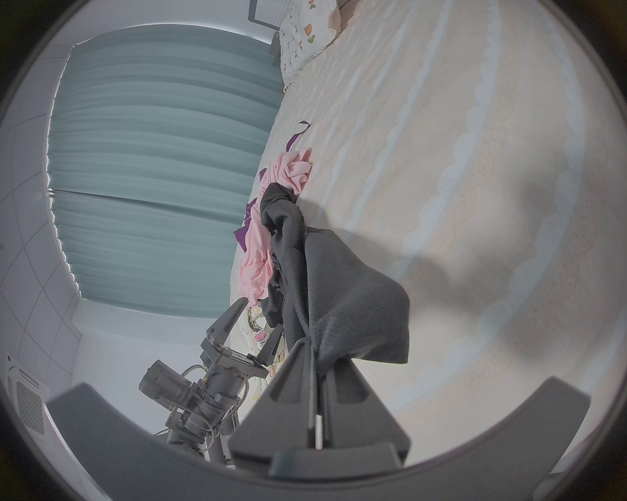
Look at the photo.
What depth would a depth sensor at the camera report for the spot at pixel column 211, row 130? 104.8 centimeters
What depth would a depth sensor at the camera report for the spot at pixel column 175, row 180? 115.1 centimeters
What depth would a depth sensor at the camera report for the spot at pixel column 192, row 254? 160.6 centimeters
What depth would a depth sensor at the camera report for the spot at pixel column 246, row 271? 30.7 centimeters
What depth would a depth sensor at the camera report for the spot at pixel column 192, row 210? 136.4 centimeters
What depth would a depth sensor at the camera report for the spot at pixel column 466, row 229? 8.5 centimeters
